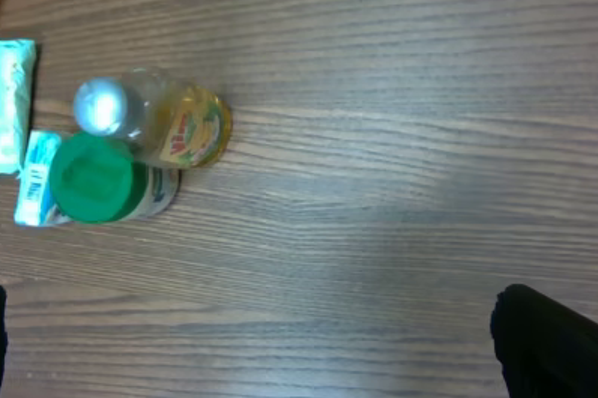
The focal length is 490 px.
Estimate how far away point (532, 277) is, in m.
0.341
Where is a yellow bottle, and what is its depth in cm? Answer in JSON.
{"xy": [151, 110], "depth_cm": 27.8}
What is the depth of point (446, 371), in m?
0.348
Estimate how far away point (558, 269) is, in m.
0.338
